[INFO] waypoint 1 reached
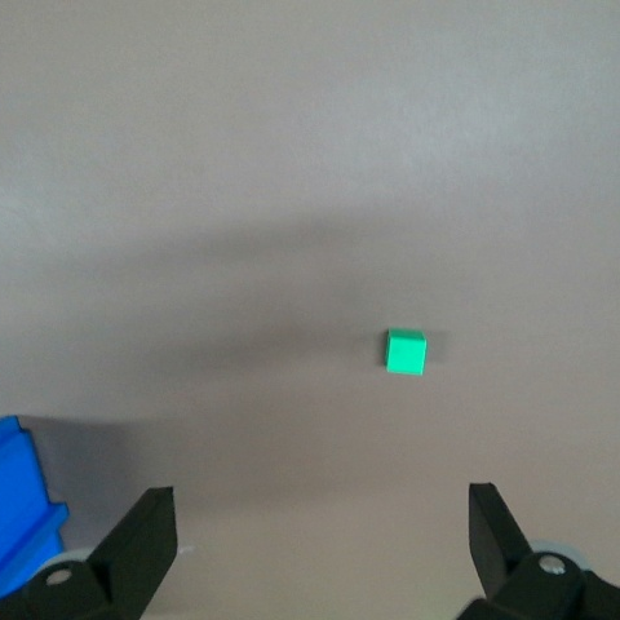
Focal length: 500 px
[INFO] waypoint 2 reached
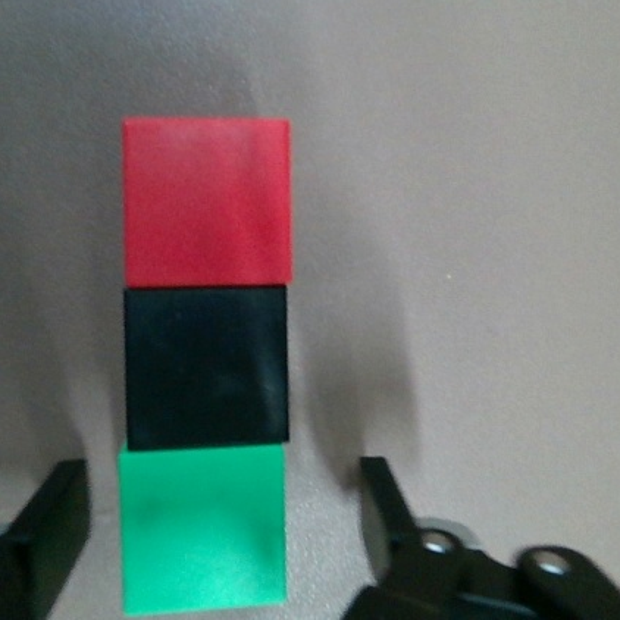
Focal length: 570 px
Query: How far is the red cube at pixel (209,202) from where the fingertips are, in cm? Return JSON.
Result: {"result_cm": 8.8}
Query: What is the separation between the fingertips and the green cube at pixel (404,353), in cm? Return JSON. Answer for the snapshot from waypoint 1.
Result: {"result_cm": 34.1}
